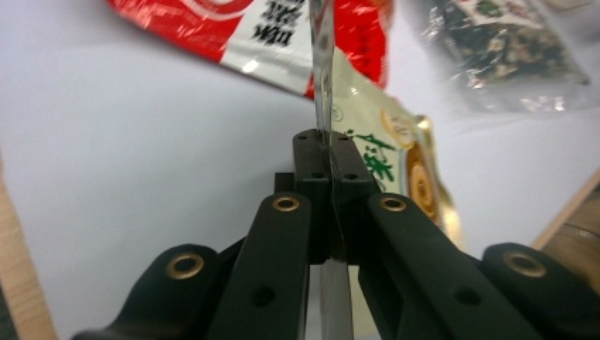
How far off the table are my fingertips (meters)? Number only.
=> 0.070
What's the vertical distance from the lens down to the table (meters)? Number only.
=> 0.160
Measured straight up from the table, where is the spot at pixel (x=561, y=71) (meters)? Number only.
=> 0.018
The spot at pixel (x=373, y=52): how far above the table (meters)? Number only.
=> 0.019
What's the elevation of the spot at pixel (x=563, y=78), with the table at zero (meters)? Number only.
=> 0.016
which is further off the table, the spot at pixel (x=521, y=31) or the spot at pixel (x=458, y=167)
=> spot at pixel (x=521, y=31)
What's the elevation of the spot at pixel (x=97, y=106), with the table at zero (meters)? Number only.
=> 0.000
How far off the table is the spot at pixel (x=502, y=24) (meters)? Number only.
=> 0.029
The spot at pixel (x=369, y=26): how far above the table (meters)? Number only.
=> 0.019
